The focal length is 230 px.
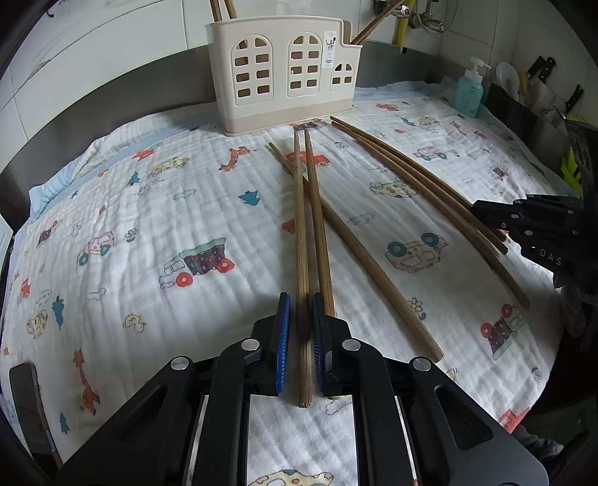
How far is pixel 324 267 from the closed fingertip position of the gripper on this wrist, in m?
0.03

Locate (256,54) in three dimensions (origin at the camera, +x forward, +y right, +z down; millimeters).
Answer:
(176, -47, -192)

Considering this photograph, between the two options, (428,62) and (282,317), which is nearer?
(282,317)

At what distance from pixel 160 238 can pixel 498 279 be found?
0.27 metres

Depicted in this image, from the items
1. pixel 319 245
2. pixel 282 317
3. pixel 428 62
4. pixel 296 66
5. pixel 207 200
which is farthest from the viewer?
pixel 428 62

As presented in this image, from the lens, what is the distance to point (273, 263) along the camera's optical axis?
14.4cm

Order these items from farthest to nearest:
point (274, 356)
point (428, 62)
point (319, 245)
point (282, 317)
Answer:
point (428, 62) → point (319, 245) → point (282, 317) → point (274, 356)

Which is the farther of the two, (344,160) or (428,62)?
(428,62)

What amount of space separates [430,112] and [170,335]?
48.8 cm

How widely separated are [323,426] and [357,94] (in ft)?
1.53

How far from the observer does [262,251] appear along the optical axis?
0.15 meters

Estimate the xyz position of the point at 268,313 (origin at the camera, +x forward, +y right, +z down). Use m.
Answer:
(0.124, -0.019, 0.040)

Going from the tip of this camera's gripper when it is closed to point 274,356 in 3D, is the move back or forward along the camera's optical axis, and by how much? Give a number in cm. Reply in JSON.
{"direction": "back", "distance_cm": 6.0}

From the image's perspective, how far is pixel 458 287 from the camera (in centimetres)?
13.2

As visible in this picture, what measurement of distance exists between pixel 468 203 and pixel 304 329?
0.18 meters

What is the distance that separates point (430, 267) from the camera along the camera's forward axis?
142mm

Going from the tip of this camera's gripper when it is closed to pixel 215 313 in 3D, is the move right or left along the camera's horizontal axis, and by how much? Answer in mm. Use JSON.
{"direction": "left", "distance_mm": 50}

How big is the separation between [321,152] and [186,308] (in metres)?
0.19

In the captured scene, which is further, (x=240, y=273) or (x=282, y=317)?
(x=240, y=273)

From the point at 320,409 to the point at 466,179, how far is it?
26.8cm

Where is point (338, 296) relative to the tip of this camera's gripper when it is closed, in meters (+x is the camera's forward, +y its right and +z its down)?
(0.001, 0.021, -0.003)

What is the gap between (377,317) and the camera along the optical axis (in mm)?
123

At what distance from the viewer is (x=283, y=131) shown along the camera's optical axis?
24.6cm

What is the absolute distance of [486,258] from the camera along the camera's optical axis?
0.475 feet

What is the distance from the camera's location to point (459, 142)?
268mm

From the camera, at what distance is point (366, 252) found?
145mm

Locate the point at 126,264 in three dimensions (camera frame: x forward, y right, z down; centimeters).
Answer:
(13.7, -13.2, 1.7)
